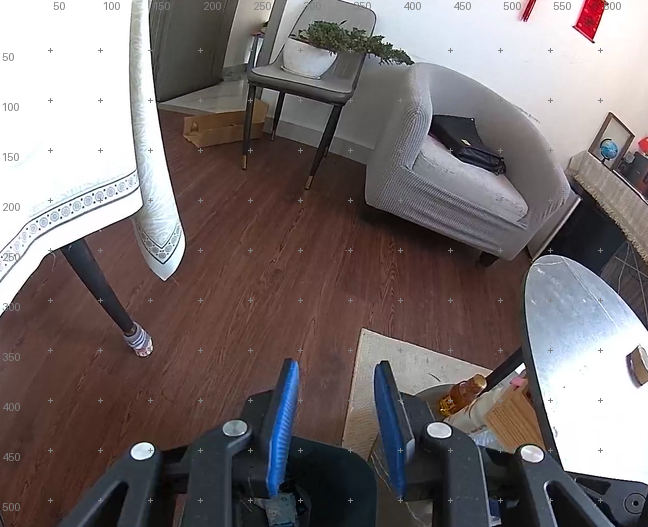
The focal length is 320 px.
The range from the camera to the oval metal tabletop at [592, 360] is 9 inches.
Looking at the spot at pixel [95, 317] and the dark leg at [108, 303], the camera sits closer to the dark leg at [108, 303].
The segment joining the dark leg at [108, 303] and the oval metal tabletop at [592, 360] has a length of 28 inches.
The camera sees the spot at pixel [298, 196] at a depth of 49 inches.
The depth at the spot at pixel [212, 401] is 24 inches.
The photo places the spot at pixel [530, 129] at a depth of 42 inches.
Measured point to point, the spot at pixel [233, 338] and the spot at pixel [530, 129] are 55 inches apart.
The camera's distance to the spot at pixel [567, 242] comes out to 52 inches.
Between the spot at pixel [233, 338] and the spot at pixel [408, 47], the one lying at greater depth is the spot at pixel [408, 47].
